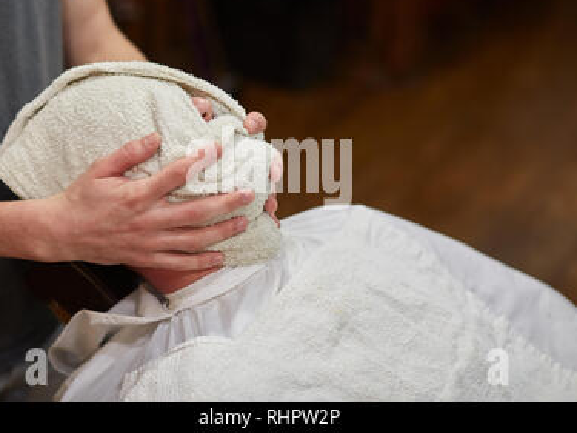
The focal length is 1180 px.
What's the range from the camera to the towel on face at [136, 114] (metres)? 1.048 metres
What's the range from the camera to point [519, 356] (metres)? 1.113 metres
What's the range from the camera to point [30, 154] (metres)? 1.080 metres
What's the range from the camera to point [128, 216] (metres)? 1.011 metres
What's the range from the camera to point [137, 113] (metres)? 1.048 metres
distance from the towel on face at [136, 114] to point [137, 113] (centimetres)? 0.2 centimetres
